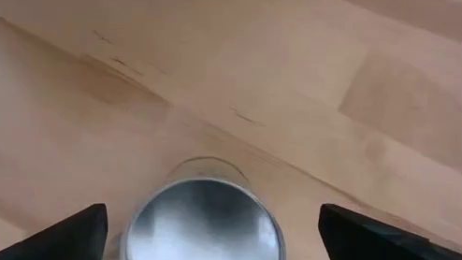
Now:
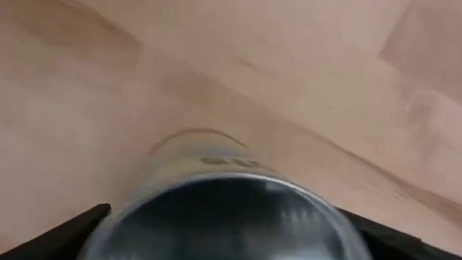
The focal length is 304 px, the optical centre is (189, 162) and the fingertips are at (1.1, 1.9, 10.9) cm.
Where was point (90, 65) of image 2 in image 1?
[131, 115]
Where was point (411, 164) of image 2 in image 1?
[366, 188]
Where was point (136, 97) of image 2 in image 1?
[162, 137]
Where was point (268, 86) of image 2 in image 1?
[257, 131]
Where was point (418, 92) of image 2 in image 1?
[369, 135]
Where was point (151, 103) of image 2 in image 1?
[172, 141]
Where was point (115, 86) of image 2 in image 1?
[148, 130]
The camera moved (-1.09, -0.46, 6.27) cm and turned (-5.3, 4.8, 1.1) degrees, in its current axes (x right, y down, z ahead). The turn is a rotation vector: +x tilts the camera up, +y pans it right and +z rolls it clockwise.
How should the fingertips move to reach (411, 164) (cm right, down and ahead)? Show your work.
In image 1: (366, 188)
Lens distortion: small
Without the rotation = (366, 188) rotated by (5.3, -4.8, -1.1) degrees = (333, 156)
Shift in x = 333 − 411 = -78 px
Pixels from centre = 333 − 189 = 144 px
Depth = (focal length × move right − pixels from centre × move ahead) ÷ shift = (304 × (-1.09) − 144 × 6.27) ÷ (-78) = (-331.36 − 902.88) ÷ (-78) = -1234.24 ÷ (-78) = 15.8 cm
Right of the camera ≈ 11.7 cm
Down from the camera ≈ 0.1 cm
From the fingertips = (right, down, depth) − fingertips = (11.7, 0.1, 15.8) − (1.1, 1.9, 10.9) = (10.6, -1.8, 4.9) cm
If I closed now, would that point be between the fingertips? no
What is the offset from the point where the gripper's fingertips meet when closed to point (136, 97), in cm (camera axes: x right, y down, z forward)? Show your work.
In image 1: (162, 137)
Lens distortion: small
Without the rotation = (162, 137) rotated by (5.3, -4.8, -1.1) degrees = (135, 109)
Shift in y = 109 − 97 = 12 px
Pixels from centre = 109 − 162 = -53 px
Depth = (focal length × move down − pixels from centre × move ahead) ÷ shift = (304 × (-0.46) − (-53) × 6.27) ÷ 12 = (-139.84 − (-332.31)) ÷ 12 = 192.47 ÷ 12 = 16.0 cm
Right of the camera = (x − centre x) × depth ÷ focal length = (136 − 189) × 16.0 ÷ 304 = -2.8 cm
Down from the camera = (y − centre y) × depth ÷ focal length = (97 − 162) × 16.0 ÷ 304 = -3.4 cm
From the fingertips = (right, down, depth) − fingertips = (-2.8, -3.4, 16.0) − (1.1, 1.9, 10.9) = (-3.9, -5.3, 5.1) cm
If I closed now, would that point be between the fingertips? no
